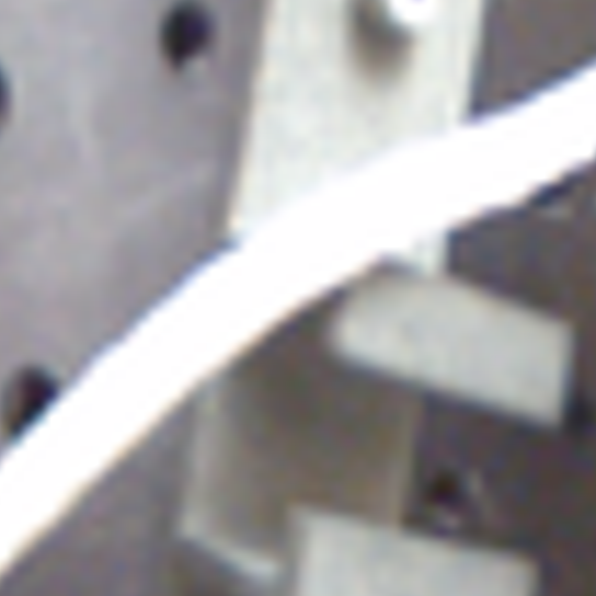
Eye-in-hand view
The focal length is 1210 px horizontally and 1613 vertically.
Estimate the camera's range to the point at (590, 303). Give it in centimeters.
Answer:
17.1
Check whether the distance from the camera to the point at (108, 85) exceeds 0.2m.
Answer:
No
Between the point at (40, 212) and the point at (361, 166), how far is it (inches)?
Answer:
1.6
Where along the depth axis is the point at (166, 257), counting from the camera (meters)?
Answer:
0.137
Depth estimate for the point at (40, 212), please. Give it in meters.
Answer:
0.129
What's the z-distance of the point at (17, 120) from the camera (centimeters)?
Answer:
12.7
